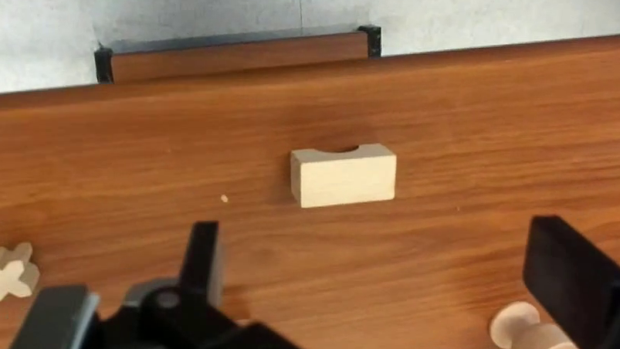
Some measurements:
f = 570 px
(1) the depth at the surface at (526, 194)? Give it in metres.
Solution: 0.416 metres
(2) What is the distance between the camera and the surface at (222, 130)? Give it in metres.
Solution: 0.351 metres
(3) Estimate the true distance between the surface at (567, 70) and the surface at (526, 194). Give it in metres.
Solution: 0.090 metres
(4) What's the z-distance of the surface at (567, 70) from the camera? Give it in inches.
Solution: 15.6 inches
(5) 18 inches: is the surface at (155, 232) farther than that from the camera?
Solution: No
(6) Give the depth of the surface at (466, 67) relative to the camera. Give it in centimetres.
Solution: 37.9 centimetres
